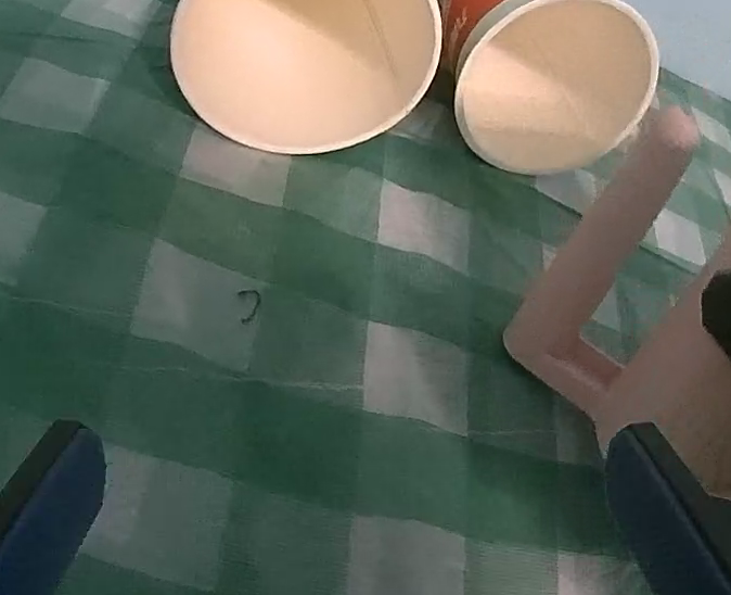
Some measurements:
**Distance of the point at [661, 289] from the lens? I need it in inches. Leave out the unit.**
10.9

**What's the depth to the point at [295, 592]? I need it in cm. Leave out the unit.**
15.9

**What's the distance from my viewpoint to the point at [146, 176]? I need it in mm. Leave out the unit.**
204

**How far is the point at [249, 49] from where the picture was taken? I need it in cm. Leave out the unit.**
23.1

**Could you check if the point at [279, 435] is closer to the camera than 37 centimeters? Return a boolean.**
true

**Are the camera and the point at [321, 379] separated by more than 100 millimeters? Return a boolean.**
true

